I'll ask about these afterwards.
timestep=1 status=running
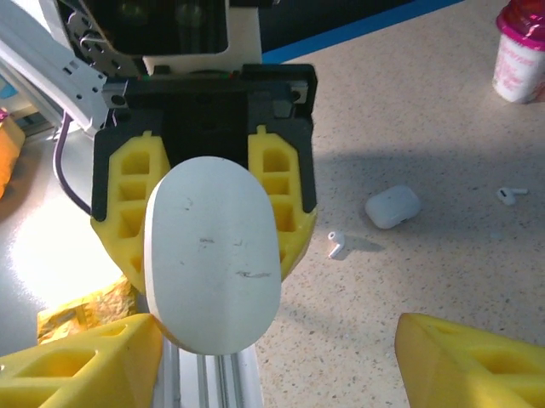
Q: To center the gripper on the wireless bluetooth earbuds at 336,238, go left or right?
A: right
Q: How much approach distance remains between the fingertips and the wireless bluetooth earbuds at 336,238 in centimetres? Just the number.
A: 27.0
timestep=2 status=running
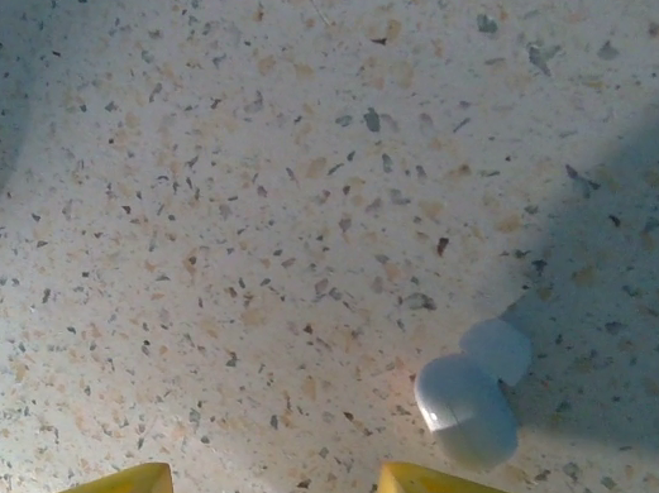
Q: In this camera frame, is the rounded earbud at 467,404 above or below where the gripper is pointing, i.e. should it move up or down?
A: up
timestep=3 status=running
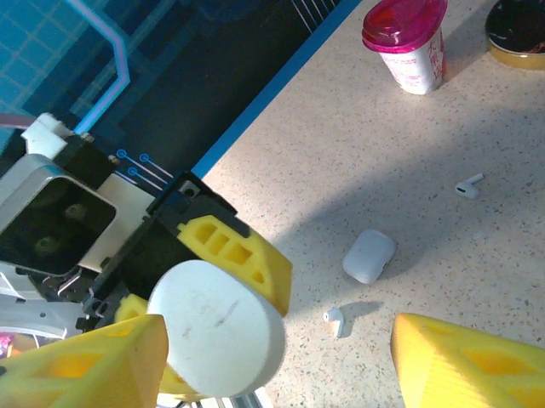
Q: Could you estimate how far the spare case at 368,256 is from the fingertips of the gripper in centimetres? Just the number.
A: 29.4
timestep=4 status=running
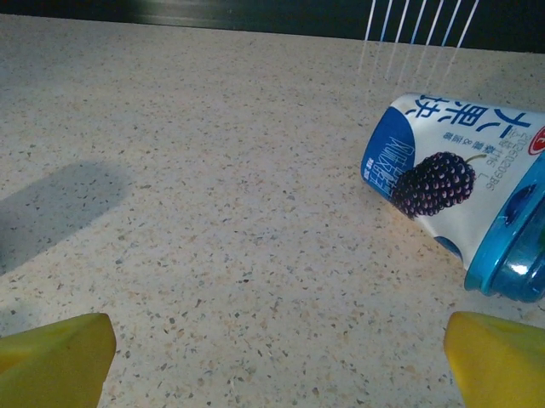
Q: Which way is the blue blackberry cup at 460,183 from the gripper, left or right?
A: right
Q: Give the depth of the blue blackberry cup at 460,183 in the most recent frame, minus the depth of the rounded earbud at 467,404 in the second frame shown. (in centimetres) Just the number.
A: 7.4
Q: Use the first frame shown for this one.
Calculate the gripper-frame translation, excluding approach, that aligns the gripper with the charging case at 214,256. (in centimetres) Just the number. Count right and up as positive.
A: (-1.6, 2.5)
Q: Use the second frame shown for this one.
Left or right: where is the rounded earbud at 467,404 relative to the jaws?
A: right
